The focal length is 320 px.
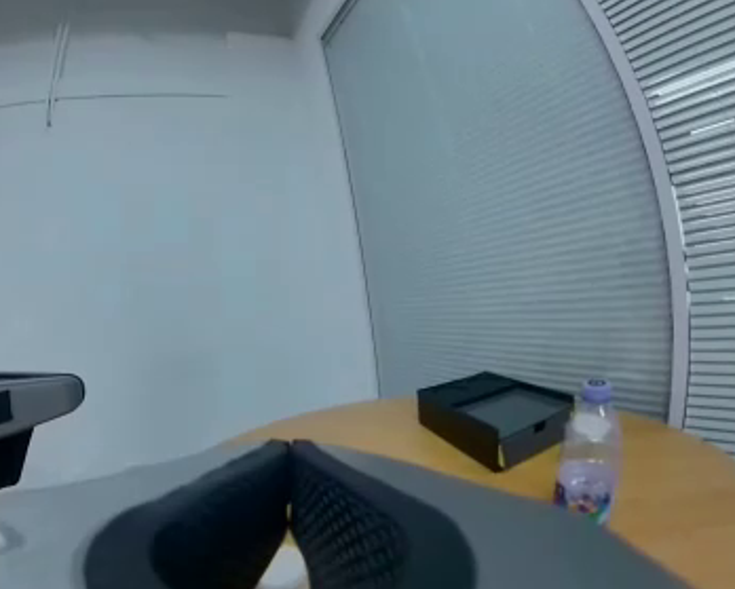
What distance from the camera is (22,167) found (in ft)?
2.663

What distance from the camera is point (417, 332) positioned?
3.970 ft

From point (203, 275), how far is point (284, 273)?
383 mm

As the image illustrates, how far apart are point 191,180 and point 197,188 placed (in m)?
0.051

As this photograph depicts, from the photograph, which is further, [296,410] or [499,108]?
[296,410]

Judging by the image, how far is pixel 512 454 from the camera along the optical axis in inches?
19.79

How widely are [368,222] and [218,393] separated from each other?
3.307ft

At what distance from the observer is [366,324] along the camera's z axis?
143.8 centimetres

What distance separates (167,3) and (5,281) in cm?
178.1

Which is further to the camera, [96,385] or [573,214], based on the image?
[96,385]

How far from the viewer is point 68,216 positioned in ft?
3.095

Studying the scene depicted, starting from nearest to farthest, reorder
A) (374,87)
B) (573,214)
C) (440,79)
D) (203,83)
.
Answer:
(573,214) < (440,79) < (374,87) < (203,83)

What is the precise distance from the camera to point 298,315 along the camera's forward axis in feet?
4.944

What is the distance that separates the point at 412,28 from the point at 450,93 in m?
0.334

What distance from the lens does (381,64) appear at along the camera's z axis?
1.126m

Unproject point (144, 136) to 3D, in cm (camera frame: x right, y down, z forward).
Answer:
(-100.5, -75.2, 113.8)

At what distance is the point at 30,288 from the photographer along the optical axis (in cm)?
84.4

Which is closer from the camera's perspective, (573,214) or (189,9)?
(573,214)

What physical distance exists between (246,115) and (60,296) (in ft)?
4.141

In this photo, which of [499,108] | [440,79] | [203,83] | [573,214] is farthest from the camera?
[203,83]

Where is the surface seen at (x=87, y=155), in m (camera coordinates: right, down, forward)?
(-1.215, -0.635, 0.988)

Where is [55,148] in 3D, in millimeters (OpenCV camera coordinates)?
(-1351, -664, 901)

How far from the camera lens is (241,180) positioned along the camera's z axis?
1.393 m
